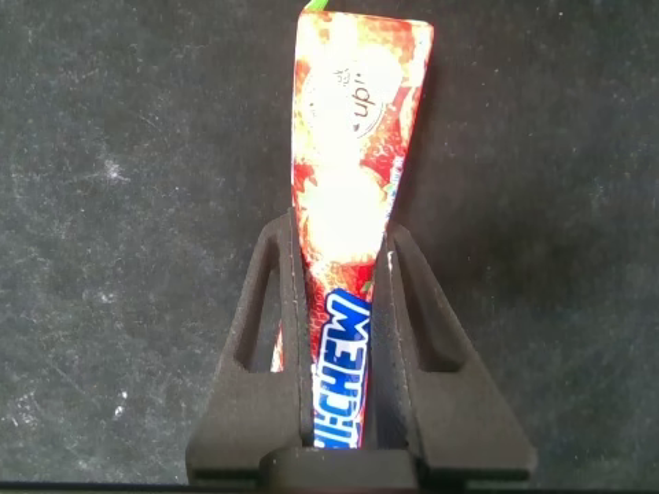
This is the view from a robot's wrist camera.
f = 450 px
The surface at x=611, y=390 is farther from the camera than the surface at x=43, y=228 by 31 millimeters.
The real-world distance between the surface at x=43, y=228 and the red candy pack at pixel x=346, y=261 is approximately 82 millimeters.
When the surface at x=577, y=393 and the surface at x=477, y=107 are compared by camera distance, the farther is the surface at x=577, y=393.
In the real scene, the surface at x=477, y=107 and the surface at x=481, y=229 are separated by 33 millimeters, point to point.
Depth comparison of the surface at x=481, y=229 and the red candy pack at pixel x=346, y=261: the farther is the surface at x=481, y=229.
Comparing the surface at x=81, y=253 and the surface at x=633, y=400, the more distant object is the surface at x=633, y=400.
